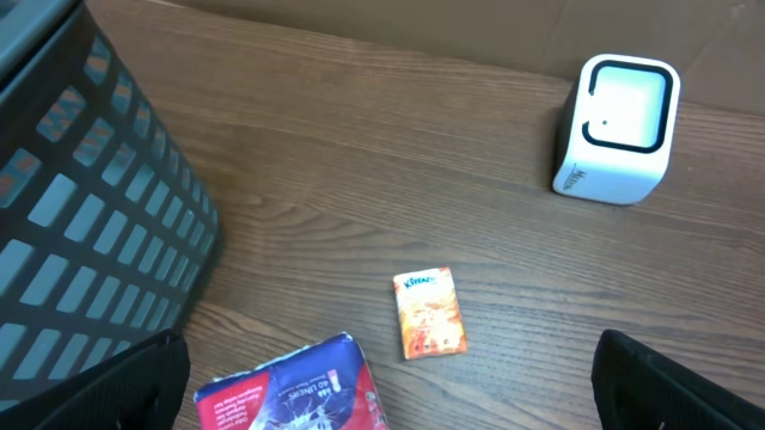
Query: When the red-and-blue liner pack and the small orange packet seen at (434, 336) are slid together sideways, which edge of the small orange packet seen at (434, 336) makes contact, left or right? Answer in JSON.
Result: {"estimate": "left"}
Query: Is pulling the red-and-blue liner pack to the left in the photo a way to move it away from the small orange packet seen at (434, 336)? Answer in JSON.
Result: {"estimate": "yes"}
